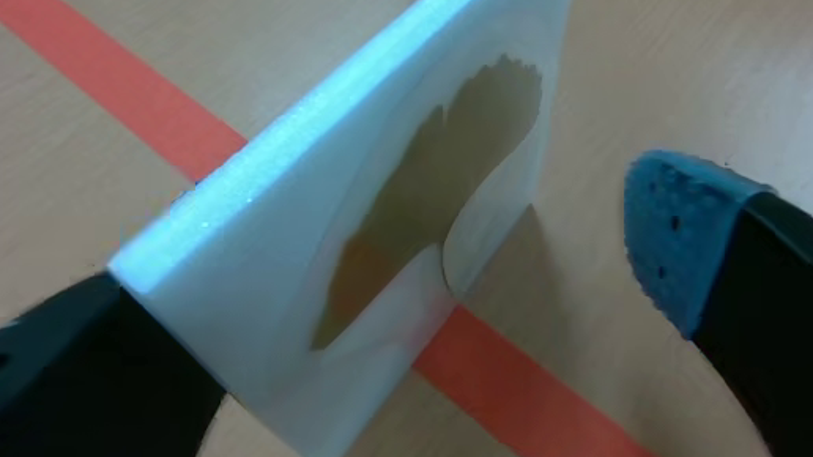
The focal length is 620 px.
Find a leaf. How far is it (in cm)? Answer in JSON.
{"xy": [446, 158], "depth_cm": 10.8}
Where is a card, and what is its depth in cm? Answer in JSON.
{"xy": [438, 63], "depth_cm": 8.7}
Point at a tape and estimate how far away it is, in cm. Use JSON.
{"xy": [77, 46], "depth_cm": 21.4}
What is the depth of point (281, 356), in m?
0.088
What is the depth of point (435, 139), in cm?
10.0
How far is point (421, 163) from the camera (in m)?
0.099
